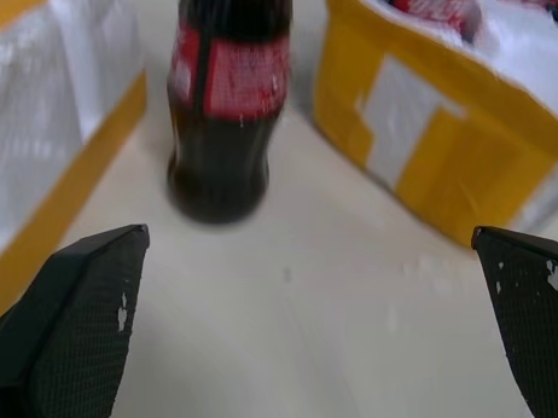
Query: Can you tell me which is farther away, the spot at pixel column 91, row 117 or the spot at pixel column 546, row 404?
Result: the spot at pixel column 91, row 117
